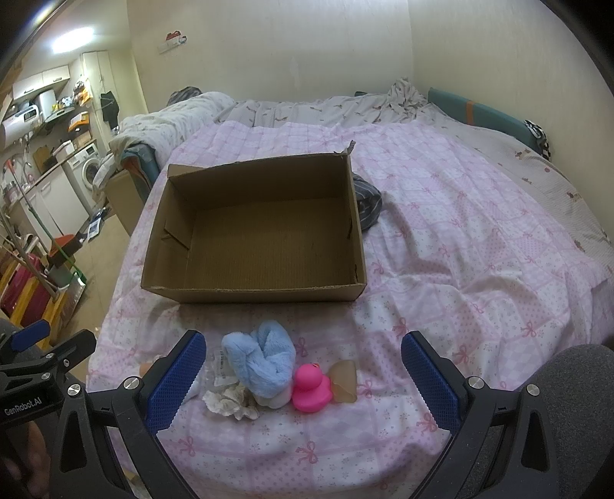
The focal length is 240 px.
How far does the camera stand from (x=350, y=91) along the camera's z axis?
139.2 cm

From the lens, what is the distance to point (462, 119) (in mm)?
917

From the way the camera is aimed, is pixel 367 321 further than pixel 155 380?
Yes

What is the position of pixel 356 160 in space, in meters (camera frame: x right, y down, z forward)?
(0.143, -0.295, 0.604)

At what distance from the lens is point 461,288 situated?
0.300m

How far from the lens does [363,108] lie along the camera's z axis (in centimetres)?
114.6

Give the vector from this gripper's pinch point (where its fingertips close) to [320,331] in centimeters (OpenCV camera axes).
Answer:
(1.8, 4.3, 15.0)

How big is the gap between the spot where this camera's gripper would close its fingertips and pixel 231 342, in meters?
0.109

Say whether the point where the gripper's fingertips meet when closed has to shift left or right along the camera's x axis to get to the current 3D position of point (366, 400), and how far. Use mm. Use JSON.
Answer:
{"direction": "right", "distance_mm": 64}

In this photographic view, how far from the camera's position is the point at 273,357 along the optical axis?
0.224m

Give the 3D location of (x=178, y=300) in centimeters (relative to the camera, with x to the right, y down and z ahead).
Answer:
(-18.9, 5.2, 31.5)

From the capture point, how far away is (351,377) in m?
0.230

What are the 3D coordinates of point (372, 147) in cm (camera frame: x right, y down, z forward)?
(22.1, -38.7, 67.9)

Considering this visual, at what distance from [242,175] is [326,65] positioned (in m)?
1.619

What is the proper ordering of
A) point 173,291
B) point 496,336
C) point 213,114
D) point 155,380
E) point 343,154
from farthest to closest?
point 213,114 → point 343,154 → point 173,291 → point 496,336 → point 155,380

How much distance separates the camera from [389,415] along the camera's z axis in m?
0.200

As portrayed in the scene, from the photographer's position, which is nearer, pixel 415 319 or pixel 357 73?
pixel 415 319

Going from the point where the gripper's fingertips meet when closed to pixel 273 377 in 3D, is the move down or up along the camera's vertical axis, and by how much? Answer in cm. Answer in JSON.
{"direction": "down", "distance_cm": 6.7}

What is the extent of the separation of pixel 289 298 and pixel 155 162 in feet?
2.051

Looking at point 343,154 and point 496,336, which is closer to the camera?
point 496,336

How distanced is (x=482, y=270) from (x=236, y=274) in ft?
1.292

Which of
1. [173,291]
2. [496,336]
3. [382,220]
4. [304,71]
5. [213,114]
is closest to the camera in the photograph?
[496,336]

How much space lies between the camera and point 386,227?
1.340 feet

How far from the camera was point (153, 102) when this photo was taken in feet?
3.991

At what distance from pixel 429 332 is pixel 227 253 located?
1.057 ft

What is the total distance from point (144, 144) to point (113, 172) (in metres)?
0.424

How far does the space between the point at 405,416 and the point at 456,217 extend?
1.202 feet
